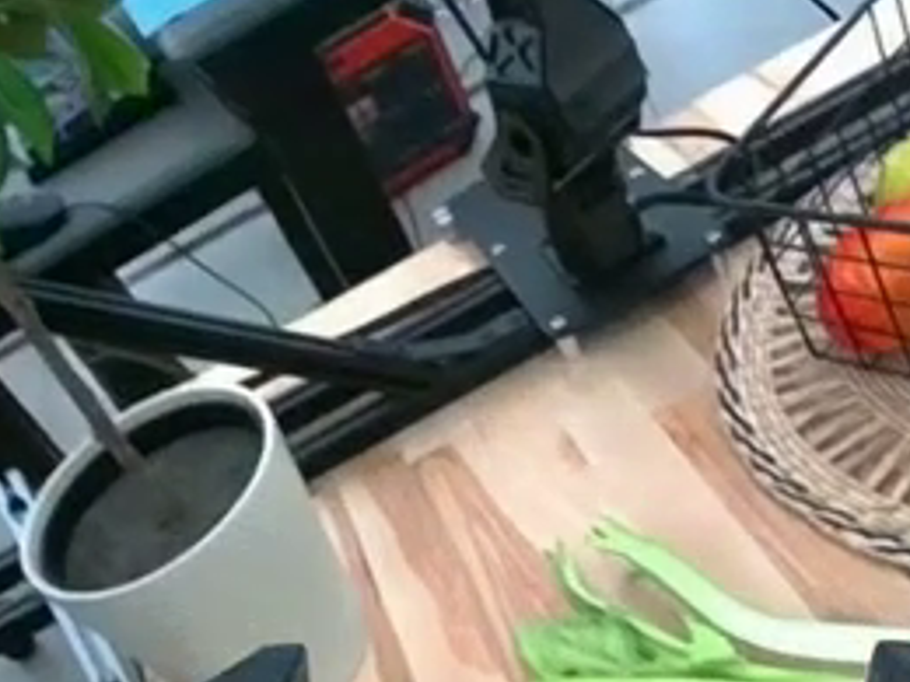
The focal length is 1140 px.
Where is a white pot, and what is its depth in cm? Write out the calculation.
Pixel: (257, 592)
Opposite edges: (84, 625), (318, 513)
Size in the image = sqrt((318 - 84)**2 + (625 - 513)**2) = 259 px
Physical size ~ 11.5 cm
Distance from the camera = focal length * physical size / size in the image = 1140 * 11.5 / 259 = 50.6 cm
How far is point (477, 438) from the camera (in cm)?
68.2
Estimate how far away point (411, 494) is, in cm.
66.9
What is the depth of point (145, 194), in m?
0.977
